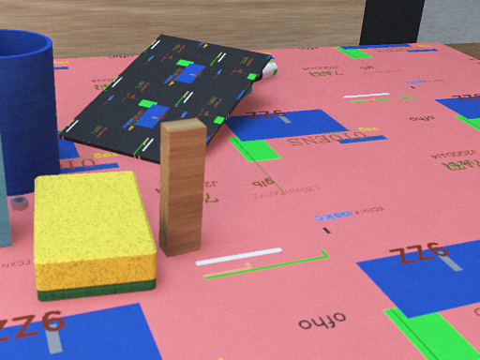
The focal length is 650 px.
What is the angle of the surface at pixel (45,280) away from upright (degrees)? 0
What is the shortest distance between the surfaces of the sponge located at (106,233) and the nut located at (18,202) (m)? 0.009
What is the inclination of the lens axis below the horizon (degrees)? 27
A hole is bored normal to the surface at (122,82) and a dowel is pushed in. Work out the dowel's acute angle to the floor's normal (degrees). 15
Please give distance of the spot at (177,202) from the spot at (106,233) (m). 0.043
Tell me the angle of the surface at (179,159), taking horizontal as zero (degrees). 90
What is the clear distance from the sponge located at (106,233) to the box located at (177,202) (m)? 0.008
